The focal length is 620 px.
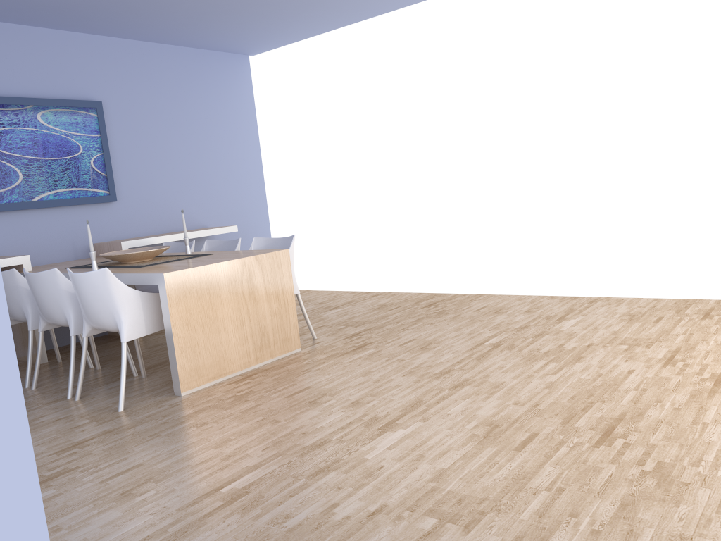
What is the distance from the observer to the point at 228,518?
84.3 inches

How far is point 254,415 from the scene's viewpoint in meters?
3.14

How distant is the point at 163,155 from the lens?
620 cm

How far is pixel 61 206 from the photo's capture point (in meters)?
5.33

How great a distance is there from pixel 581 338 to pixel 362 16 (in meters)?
3.77

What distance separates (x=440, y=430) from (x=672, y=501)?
977mm

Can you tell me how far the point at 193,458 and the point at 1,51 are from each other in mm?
4094

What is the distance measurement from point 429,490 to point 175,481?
1.02m

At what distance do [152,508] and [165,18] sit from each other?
14.6ft

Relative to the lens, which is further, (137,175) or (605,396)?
(137,175)

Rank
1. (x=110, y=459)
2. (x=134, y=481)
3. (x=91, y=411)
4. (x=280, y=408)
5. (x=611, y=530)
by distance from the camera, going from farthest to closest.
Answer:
(x=91, y=411) > (x=280, y=408) > (x=110, y=459) > (x=134, y=481) > (x=611, y=530)

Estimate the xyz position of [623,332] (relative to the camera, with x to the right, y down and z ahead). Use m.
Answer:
(1.66, 0.39, 3.94)

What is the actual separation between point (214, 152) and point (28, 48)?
78.7 inches

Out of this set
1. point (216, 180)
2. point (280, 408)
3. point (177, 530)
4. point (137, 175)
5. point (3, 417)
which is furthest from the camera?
point (216, 180)

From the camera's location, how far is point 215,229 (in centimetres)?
612

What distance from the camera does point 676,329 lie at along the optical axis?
3896 millimetres

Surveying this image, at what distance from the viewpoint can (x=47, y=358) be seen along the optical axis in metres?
4.99

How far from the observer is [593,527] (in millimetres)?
1859

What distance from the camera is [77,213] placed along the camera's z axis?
5505 millimetres

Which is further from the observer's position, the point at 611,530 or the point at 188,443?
the point at 188,443

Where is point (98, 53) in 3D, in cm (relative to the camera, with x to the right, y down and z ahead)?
(-237, -197, 567)

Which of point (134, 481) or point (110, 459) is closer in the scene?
point (134, 481)

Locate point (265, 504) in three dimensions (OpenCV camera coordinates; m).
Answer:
(-0.34, 0.83, 2.21)
